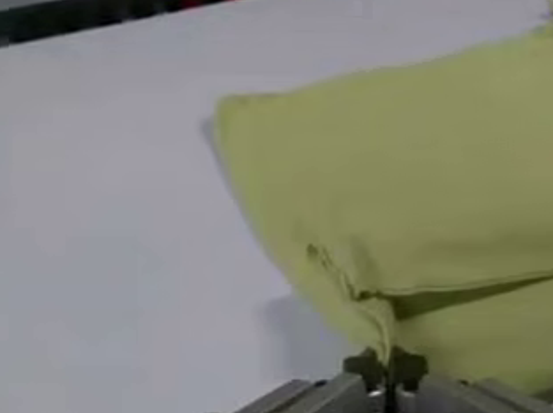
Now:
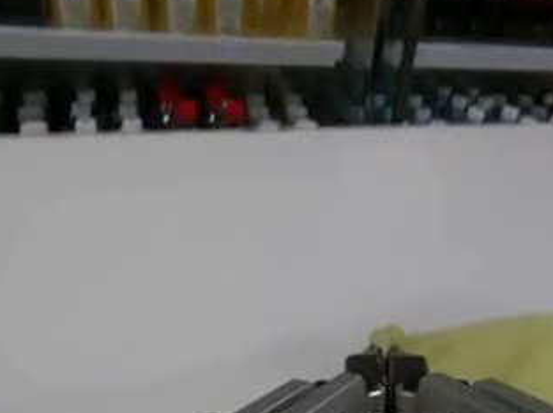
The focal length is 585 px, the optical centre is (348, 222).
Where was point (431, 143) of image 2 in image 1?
out of view
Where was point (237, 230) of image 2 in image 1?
[189, 67]
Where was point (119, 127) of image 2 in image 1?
hidden
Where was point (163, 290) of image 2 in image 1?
[137, 104]
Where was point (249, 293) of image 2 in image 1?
[190, 98]
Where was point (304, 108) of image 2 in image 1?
out of view
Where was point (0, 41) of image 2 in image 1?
out of view
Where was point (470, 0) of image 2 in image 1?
out of view
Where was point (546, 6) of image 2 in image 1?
out of view
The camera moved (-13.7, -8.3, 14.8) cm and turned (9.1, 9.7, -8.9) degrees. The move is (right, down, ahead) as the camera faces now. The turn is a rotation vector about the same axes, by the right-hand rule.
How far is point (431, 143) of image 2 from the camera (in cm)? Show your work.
In image 1: out of view, so can't triangulate
Estimated depth ≈ 46.8 cm
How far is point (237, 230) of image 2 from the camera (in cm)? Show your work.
In image 1: (189, 67)
Lens distortion: small
With the camera's turn undone = (189, 67) rotated by (-9.1, -9.7, 8.9) degrees = (104, 126)
Disparity in x = 104 − 237 = -133 px
Pixels from centre = 104 − 348 = -244 px
Depth = (focal length × move right − pixels from centre × move ahead) ÷ disparity = (585 × (-13.7) − (-244) × 14.8) ÷ (-133) = (-8014.5 − (-3611.2)) ÷ (-133) = -4403.3 ÷ (-133) = 33.1 cm
